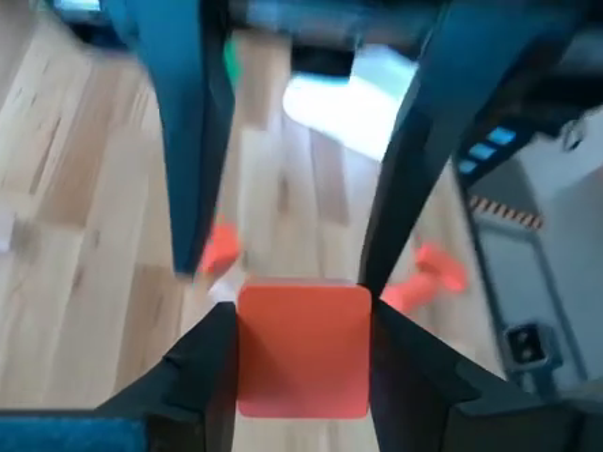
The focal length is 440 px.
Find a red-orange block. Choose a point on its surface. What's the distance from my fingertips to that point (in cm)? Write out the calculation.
Where the fingertips would meet: at (301, 326), depth ≈ 11.0 cm
Red-orange block: at (304, 320), depth ≈ 9.8 cm
Forward = object depth - fingertip depth = 9.8 - 11.0 = -1.2 cm
Right of the fingertips ≈ 0.0 cm
Down from the fingertips ≈ -0.3 cm
Distance = √(forward² + right² + down²) = √((-1.2)² + 0.0² + (-0.3)²) = 1.2 cm
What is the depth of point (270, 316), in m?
0.10
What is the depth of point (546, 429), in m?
0.04
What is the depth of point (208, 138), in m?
0.12
